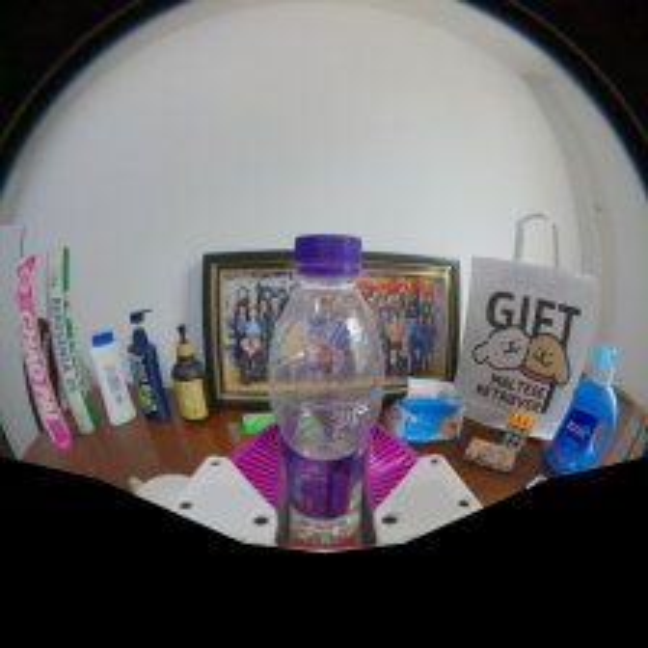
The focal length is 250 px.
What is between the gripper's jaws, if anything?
A clear plastic bottle.
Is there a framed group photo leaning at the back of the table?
Yes, there is.
Can you tell me whether the brown table near (160, 449) or the spot near (189, 377) is closer to the camera?
brown table
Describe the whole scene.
A clear plastic bottle with a purple cap stands upright in front of the camera, between the white jaws of a gripper. Behind it, a brown table holds a pink basket, several toiletry bottles, a blue pack of tissues and a white gift bag with cartoon dogs on it. A framed group photo leans against a plain white wall.
Estimate the camera's range to the white bag near (539, 337). (Unit: m)
0.341
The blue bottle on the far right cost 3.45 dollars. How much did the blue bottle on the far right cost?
The blue bottle on the far right cost 3.45 dollars.
